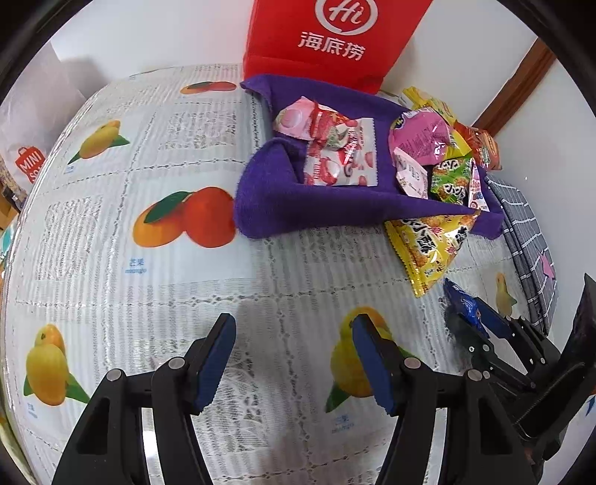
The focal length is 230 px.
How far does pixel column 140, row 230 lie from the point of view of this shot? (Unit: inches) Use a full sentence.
The range from the camera to pixel column 140, row 230 is 5.5 in.
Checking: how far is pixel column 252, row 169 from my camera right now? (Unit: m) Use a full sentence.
Pixel column 252, row 169 has a depth from the camera of 0.141 m.
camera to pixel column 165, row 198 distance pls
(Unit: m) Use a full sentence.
Pixel column 165, row 198 is at a depth of 0.155 m.
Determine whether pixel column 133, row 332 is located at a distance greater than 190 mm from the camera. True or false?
False
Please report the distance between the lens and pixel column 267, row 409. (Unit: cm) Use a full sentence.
Seen from the camera, pixel column 267, row 409 lies at a depth of 11.3 cm.
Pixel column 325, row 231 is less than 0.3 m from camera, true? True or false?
True
